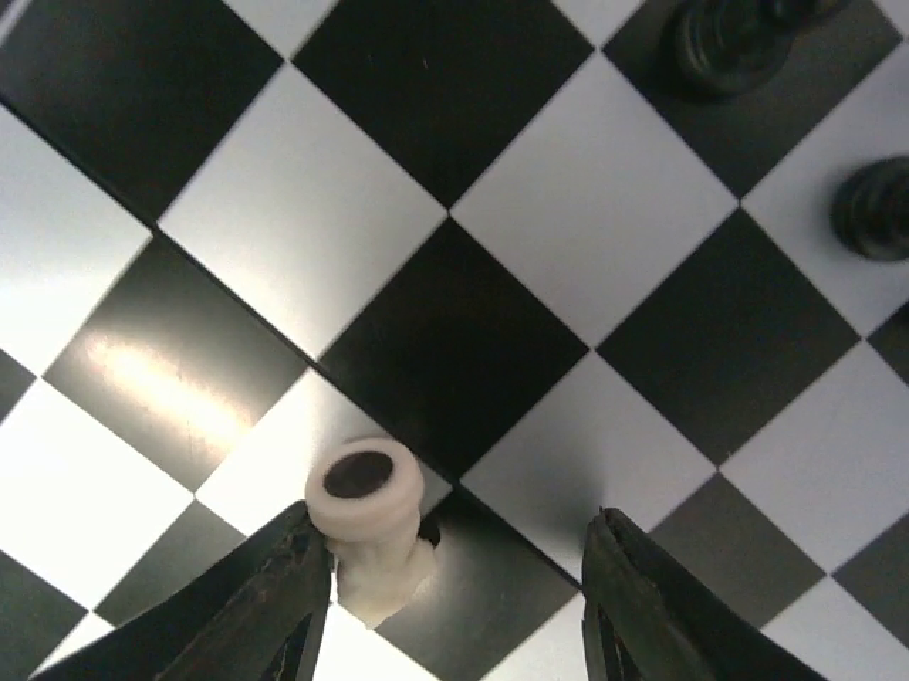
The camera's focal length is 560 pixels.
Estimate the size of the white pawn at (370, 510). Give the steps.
Actual size ≈ 2.9 cm
Endpoints: (348, 443), (403, 606)
Size in the image = √((403 − 348)² + (606 − 443)²) = 172 px
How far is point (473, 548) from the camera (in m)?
0.098
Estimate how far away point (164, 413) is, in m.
0.091
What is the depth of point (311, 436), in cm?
9.3
